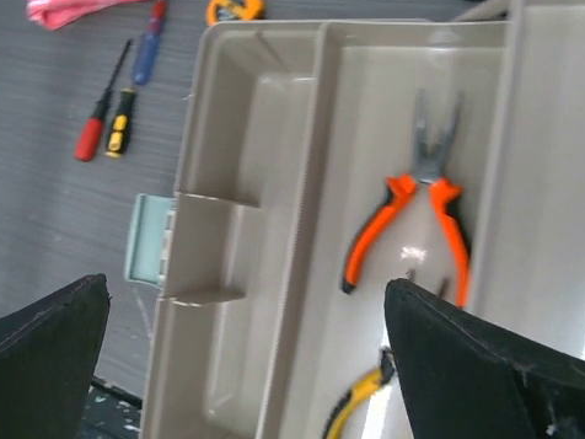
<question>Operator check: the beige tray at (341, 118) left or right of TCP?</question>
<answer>Right</answer>
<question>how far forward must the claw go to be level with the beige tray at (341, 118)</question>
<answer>22.5 cm</answer>
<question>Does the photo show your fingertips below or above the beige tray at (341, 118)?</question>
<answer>Below</answer>
